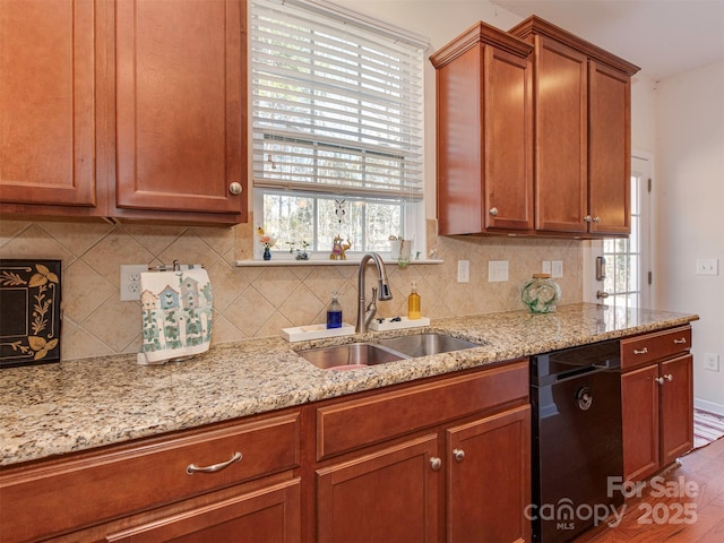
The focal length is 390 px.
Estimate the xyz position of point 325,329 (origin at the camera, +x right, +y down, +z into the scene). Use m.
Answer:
(-0.16, 0.25, 1.66)

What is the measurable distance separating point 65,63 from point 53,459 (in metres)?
0.98

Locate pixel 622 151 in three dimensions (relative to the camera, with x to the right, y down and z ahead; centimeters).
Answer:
(158, -73, 236)

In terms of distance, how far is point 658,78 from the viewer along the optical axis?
3.39 meters

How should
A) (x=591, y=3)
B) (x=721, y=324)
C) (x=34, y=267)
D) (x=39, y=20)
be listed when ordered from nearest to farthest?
(x=39, y=20) < (x=34, y=267) < (x=591, y=3) < (x=721, y=324)

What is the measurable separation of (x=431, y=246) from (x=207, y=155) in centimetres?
127

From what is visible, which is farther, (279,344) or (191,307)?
(279,344)

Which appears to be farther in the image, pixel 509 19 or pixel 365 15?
pixel 509 19

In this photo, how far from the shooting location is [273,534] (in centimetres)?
100

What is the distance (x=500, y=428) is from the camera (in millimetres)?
1428

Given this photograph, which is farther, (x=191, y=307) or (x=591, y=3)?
(x=591, y=3)

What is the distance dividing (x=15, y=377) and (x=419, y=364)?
1203 millimetres

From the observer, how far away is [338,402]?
1095 mm

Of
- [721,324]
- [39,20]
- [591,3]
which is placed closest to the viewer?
[39,20]

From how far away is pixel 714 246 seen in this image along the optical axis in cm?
312

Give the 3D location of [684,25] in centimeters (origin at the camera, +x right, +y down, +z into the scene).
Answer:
(216, -165, 260)

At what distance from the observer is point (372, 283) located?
6.27ft

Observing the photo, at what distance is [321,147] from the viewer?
183 cm

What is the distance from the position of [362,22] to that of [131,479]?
6.65 ft

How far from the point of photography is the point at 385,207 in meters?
2.10

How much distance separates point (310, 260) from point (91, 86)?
99cm

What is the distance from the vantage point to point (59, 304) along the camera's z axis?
1.29 meters

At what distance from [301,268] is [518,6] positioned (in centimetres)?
214
